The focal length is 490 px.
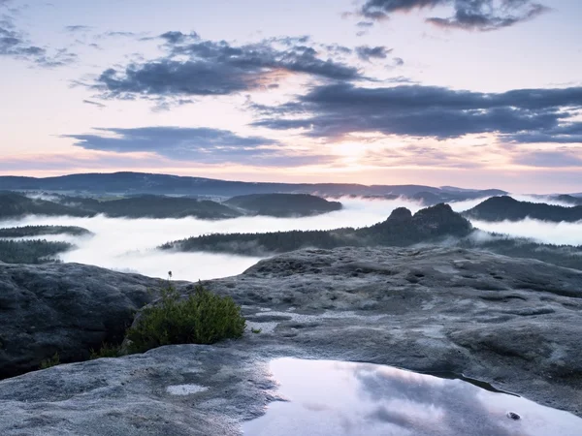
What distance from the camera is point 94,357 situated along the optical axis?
13406mm

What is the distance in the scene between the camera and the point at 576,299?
16.0 meters

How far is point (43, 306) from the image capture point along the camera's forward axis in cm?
1562

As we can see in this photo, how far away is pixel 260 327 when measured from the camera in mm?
12805

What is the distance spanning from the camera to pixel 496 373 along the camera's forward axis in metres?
9.56

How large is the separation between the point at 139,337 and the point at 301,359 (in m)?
4.21

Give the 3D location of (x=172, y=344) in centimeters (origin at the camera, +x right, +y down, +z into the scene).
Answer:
(-265, 283, 1096)

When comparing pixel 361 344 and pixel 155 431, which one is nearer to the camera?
pixel 155 431

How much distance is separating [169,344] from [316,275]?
894cm

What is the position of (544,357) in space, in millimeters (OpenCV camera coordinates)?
(5038, 2765, 9750)

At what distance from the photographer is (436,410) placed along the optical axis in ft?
25.1

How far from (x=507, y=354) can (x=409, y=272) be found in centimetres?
815

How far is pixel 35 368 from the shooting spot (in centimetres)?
1448

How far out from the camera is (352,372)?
372 inches

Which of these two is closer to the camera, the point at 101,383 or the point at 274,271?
the point at 101,383

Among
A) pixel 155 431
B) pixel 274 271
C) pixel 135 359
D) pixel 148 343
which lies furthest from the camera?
pixel 274 271

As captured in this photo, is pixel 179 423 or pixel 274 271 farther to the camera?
pixel 274 271

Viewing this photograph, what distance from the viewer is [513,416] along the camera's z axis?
24.7ft

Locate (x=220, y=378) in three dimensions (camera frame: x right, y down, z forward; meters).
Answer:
(-1.28, 2.92, 8.93)

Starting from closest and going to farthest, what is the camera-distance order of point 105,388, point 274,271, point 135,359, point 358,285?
point 105,388
point 135,359
point 358,285
point 274,271

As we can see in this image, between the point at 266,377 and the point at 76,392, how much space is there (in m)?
3.23

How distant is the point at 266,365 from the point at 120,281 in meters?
9.96

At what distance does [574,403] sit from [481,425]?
2.21m
